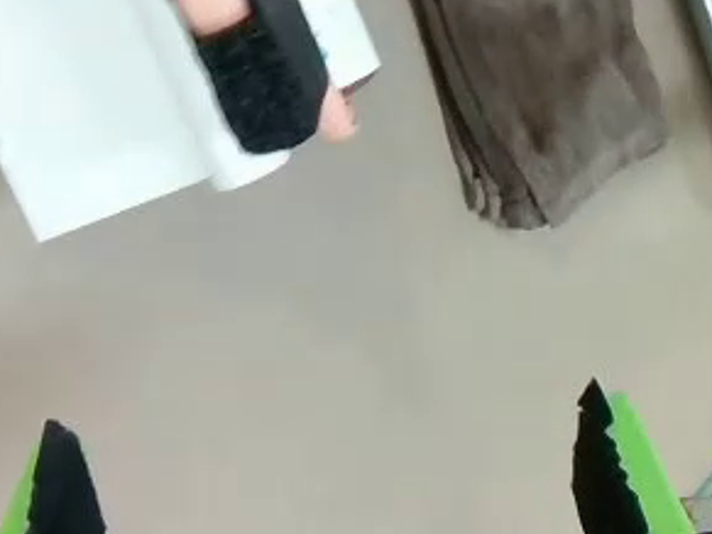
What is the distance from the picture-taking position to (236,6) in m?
0.200

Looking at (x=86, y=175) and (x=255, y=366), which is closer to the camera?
(x=86, y=175)

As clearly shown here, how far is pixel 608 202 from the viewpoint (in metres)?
0.510

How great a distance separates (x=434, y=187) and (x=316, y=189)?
0.227ft

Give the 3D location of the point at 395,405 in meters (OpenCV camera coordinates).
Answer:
(0.019, 0.067, 0.425)

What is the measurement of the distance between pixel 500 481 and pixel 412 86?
0.709 ft

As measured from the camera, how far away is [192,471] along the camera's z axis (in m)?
0.366

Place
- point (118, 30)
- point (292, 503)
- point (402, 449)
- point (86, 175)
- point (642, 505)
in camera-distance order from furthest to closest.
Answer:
1. point (402, 449)
2. point (292, 503)
3. point (86, 175)
4. point (118, 30)
5. point (642, 505)

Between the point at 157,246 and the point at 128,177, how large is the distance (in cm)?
5.8

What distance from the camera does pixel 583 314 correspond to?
500mm

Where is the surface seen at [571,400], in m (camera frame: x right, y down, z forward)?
(0.125, 0.078, 0.500)

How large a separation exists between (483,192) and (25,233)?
23.0 cm

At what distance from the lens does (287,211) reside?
1.267ft

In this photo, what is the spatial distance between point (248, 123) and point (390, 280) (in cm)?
22.1

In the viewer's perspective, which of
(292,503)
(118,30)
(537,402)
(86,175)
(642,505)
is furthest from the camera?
(537,402)

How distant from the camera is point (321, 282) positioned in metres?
0.399

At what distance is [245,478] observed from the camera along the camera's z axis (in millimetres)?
381

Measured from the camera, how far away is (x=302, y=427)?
0.396 meters

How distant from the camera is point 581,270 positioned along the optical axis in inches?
19.63

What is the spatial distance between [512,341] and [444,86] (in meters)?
0.140

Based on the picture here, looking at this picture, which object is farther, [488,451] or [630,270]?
[630,270]

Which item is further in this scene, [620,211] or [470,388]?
[620,211]

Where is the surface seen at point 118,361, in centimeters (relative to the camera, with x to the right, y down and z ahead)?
(-9.5, 3.9, 34.6)
